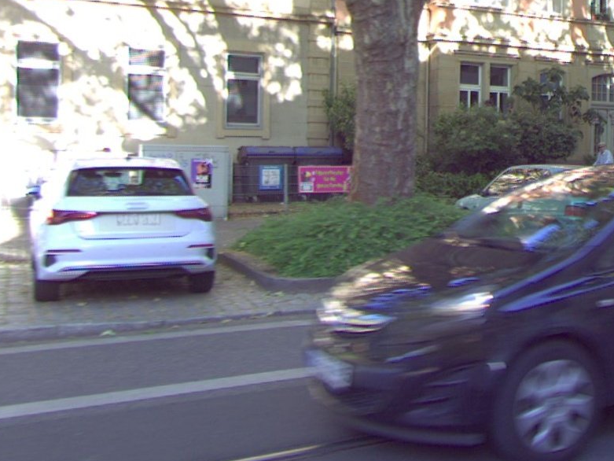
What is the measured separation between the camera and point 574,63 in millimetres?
23678

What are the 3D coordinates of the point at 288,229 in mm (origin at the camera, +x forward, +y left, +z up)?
(9787, 197, 24)

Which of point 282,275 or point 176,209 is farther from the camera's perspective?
point 282,275

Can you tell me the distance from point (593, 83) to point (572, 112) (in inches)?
88.0

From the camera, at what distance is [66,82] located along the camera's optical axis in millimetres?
19720

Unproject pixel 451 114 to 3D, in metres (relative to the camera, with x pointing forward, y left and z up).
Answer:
(20.42, -3.87, 2.97)

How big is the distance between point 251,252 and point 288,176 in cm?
1154

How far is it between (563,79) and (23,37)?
1528 cm

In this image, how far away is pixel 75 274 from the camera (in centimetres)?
800

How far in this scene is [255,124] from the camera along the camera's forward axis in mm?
21262

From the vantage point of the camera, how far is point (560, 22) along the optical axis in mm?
23406

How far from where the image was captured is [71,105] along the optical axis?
1984 cm

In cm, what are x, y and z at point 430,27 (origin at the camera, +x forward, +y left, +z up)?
(2178, -352, 561)

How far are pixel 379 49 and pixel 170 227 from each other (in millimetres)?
3405

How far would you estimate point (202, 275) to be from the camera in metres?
8.71

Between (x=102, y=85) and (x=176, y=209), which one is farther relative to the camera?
(x=102, y=85)

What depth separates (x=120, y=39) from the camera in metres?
20.0

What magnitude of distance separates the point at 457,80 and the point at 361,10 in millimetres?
13740

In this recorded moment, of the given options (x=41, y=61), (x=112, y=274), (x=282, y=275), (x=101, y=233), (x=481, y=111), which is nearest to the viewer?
(x=101, y=233)

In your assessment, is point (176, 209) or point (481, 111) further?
point (481, 111)

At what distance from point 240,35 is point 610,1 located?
12.4 meters

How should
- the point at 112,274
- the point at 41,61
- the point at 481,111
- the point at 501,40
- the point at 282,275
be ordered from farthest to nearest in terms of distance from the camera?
the point at 501,40 → the point at 481,111 → the point at 41,61 → the point at 112,274 → the point at 282,275

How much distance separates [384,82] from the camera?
988cm
